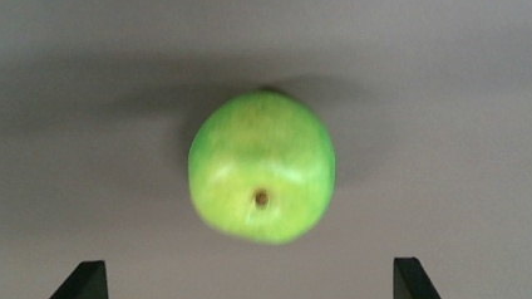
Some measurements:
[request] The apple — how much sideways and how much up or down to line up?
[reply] right by 0.1 centimeters; up by 1.9 centimeters
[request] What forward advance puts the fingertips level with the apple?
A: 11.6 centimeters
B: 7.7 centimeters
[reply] B
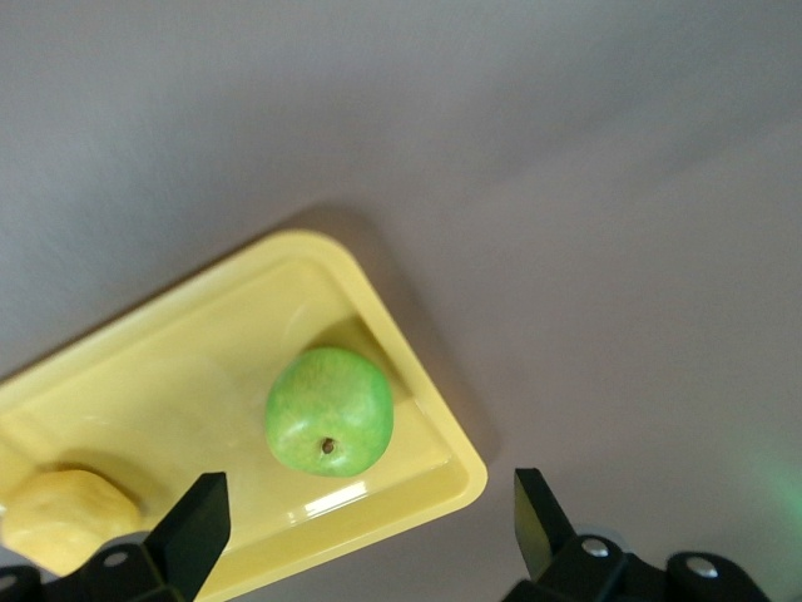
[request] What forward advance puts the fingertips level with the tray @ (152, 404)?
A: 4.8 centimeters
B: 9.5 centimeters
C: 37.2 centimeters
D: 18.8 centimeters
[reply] D
